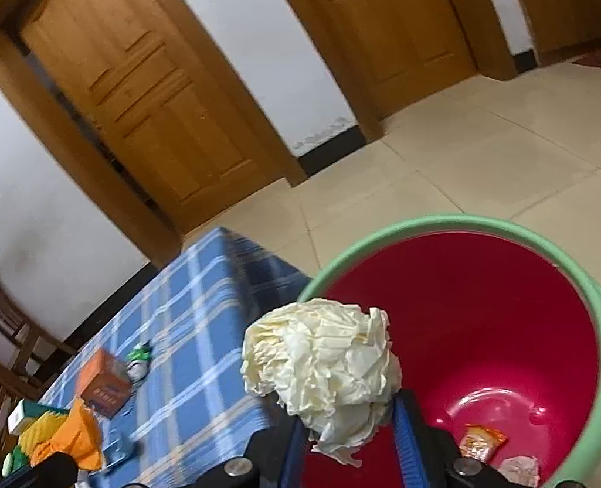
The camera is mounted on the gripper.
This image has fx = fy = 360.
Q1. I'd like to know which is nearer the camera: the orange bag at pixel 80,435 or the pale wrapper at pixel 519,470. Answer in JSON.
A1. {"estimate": "orange bag"}

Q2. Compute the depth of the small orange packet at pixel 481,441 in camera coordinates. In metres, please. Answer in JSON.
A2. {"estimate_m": 0.314}

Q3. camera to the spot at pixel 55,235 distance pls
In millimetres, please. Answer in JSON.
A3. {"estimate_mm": 1749}

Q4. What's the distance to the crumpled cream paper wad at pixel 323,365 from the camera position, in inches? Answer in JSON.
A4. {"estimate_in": 4.1}

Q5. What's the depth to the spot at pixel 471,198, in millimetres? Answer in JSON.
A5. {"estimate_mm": 1087}

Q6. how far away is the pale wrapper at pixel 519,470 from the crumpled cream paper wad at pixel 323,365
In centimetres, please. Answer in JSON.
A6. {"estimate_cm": 32.3}

